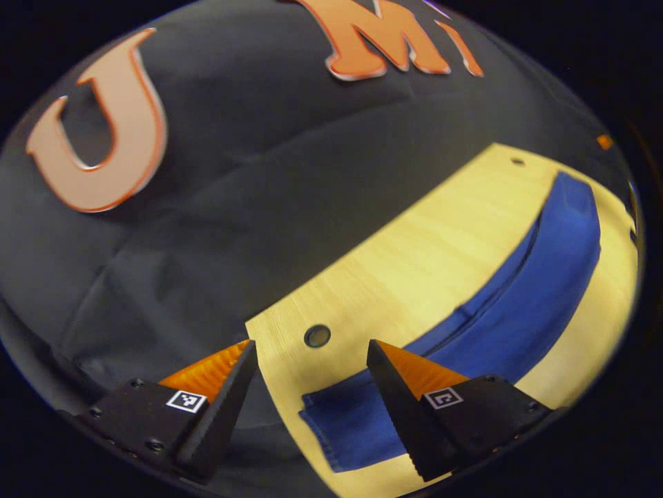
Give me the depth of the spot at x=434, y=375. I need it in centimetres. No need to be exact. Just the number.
9
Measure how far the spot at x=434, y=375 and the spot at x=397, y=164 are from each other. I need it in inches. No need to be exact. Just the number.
20
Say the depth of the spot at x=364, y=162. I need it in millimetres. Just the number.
443
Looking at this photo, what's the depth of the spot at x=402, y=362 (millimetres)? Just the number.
113
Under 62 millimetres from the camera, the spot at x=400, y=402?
No.
